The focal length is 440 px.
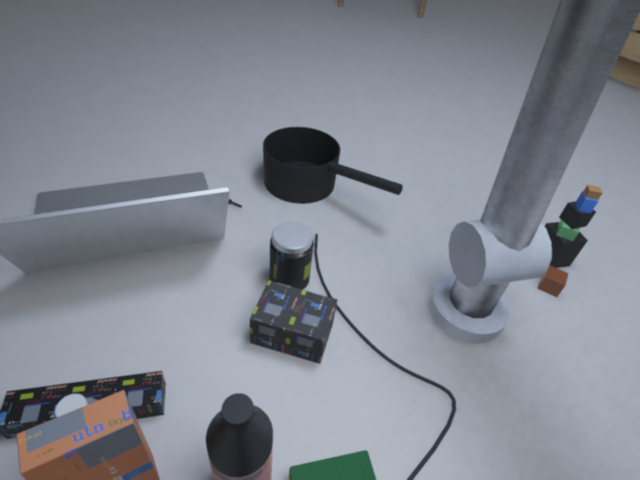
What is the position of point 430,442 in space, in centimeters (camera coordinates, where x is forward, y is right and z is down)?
(60.1, 15.3, 27.9)

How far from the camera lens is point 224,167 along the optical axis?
1028 millimetres

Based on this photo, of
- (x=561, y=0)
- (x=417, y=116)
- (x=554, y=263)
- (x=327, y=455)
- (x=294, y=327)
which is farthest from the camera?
(x=417, y=116)

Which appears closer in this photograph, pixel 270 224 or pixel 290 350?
pixel 290 350

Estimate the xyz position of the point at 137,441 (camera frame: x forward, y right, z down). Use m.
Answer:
(0.443, -0.186, 0.205)

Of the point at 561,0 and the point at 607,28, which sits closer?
the point at 607,28

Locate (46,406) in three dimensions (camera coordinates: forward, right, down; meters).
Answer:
(0.552, -0.346, 0.211)

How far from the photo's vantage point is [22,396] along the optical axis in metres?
0.558

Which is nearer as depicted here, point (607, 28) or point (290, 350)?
point (607, 28)

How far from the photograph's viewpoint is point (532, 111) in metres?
0.517

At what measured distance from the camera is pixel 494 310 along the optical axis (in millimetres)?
739

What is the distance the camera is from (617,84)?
1656 mm

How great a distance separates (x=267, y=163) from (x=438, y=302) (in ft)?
1.486

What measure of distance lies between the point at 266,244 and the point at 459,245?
0.368 m

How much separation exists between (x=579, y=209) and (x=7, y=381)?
37.93 inches

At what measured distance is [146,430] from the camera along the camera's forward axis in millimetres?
578

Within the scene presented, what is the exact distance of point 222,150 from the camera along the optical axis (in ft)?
3.550

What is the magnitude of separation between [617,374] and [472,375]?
9.68 inches

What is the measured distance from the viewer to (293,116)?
1241mm

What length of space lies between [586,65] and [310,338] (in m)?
0.477

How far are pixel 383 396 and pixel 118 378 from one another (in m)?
0.374

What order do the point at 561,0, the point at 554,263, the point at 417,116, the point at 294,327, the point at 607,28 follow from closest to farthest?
1. the point at 607,28
2. the point at 561,0
3. the point at 294,327
4. the point at 554,263
5. the point at 417,116

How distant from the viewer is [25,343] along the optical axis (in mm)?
653
